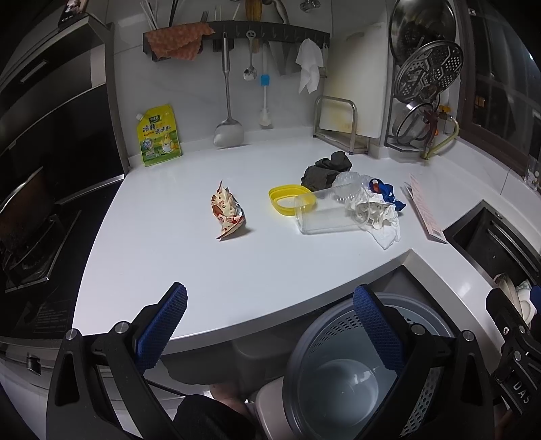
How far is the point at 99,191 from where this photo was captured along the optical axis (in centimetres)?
44.2

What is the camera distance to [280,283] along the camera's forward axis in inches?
8.84

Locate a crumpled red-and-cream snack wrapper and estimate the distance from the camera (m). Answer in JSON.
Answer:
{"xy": [227, 212], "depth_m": 0.301}

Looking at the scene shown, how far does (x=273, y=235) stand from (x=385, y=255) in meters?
0.16

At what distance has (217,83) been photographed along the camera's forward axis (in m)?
0.52

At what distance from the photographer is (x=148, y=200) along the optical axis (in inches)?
14.91

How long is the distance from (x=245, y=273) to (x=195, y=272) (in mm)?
62

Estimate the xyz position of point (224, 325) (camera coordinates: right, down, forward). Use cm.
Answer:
(-4.5, 9.7, 18.3)

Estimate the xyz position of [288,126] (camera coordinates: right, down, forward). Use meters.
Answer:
(0.066, -0.364, 0.695)

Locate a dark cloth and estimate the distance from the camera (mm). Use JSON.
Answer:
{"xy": [325, 169], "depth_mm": 360}

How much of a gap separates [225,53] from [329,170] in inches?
17.54

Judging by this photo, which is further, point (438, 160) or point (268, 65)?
point (438, 160)

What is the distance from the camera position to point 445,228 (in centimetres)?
29.7

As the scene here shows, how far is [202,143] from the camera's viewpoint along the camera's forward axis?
0.61 metres

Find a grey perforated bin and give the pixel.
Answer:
(355, 366)

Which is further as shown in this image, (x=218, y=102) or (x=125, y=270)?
(x=218, y=102)

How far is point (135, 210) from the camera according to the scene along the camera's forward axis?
350mm

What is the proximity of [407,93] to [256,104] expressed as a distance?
1.593ft

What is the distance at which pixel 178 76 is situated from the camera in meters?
0.46

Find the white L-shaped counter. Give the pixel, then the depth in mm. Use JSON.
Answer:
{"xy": [169, 257], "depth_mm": 254}

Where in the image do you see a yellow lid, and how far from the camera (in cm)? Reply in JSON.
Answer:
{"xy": [279, 206], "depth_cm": 32.7}

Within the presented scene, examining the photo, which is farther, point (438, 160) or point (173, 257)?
point (438, 160)

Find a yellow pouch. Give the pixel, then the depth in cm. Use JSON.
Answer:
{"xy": [158, 135], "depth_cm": 52.5}
